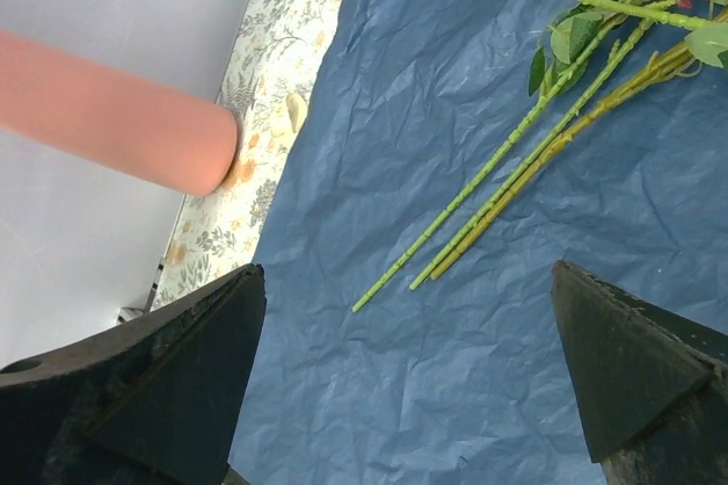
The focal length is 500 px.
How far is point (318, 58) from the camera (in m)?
0.56
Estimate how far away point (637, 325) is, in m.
0.09
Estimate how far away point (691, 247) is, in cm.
25.2
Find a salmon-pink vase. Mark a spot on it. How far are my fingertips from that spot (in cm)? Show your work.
Where the fingertips would meet: at (407, 274), depth ≈ 14.9 cm
Salmon-pink vase: at (86, 108), depth ≈ 51.9 cm
Forward = object depth − fingertip depth = 51.9 − 14.9 = 37.0 cm
Right of the fingertips ≈ -33.8 cm
Down from the fingertips ≈ -12.7 cm
Distance = √(forward² + right² + down²) = √(37.0² + (-33.8)² + (-12.7)²) = 51.7 cm
